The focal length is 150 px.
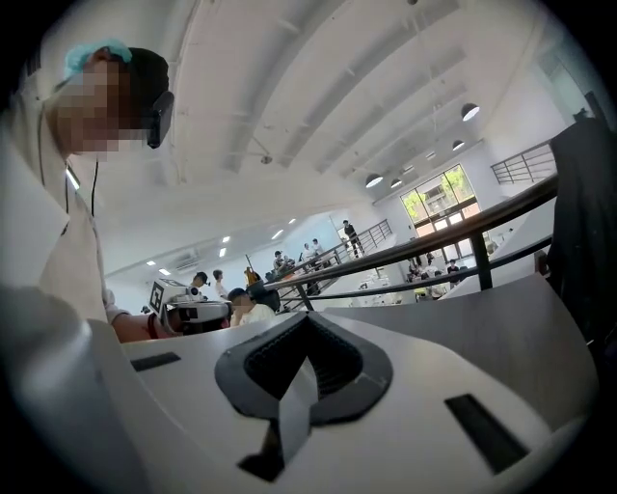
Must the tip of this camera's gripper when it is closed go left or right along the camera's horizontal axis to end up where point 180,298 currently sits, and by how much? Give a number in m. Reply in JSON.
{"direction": "left", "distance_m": 0.245}

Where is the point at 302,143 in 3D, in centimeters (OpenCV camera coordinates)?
(-16.9, -217.3, 271.7)

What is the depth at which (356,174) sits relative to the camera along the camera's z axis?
456.9 cm

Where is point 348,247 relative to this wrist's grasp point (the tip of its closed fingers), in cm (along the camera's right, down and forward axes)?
(114.1, -2.7, 417.0)

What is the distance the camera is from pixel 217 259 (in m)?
4.72

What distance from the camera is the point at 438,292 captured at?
277.0cm

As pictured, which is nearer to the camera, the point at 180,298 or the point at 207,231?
the point at 180,298

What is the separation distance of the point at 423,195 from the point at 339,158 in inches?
133.04

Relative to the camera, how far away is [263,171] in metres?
3.09

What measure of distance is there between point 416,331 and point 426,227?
581.2 cm

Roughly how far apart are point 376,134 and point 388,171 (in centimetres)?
201.2

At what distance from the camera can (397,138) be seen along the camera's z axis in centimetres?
308.8

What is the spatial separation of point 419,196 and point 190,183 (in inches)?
260.67

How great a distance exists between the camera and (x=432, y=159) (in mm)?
3462

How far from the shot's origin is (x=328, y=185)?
4.12 metres

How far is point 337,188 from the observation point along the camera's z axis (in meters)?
4.32

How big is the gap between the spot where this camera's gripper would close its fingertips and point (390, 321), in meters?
0.52

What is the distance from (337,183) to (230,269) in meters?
4.69

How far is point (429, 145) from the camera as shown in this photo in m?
3.27

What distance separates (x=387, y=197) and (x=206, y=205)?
5530 mm

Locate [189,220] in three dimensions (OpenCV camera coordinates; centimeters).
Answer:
(-211.2, -45.7, 212.6)

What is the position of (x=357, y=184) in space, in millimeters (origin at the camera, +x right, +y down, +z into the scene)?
(1679, -2215, 4904)

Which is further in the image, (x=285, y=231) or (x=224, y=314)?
(x=285, y=231)

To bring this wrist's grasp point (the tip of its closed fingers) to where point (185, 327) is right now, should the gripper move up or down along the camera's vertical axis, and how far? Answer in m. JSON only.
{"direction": "down", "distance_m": 0.107}

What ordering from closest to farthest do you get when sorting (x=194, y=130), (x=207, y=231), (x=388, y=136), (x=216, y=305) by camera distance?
(x=216, y=305) < (x=194, y=130) < (x=207, y=231) < (x=388, y=136)

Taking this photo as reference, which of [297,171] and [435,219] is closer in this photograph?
[297,171]

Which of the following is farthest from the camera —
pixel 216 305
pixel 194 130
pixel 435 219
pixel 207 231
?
pixel 435 219
